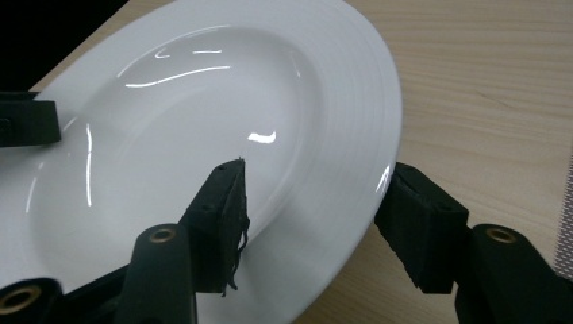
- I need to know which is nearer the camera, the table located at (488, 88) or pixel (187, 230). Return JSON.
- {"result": "pixel (187, 230)"}
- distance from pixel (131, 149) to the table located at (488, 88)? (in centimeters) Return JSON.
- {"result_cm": 22.7}
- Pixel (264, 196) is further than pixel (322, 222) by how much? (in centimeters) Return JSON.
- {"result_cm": 3.2}
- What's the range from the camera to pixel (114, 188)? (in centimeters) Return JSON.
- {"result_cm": 16.4}
